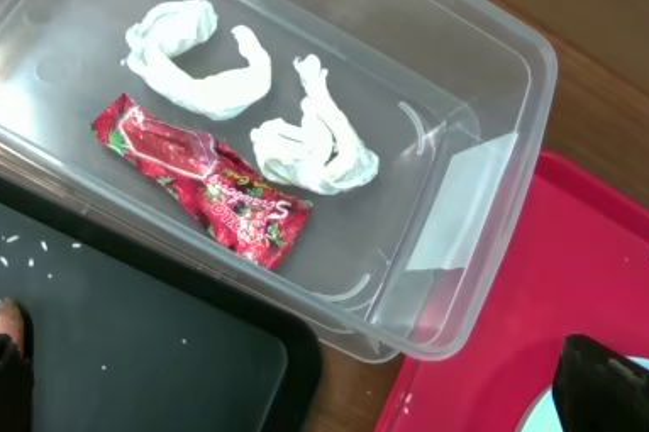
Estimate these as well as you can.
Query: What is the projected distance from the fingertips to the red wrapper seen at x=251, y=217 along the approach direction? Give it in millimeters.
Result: 206 mm
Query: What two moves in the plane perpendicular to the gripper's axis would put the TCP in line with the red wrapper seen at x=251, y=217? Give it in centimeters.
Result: Left by 2.3 cm and down by 9.5 cm
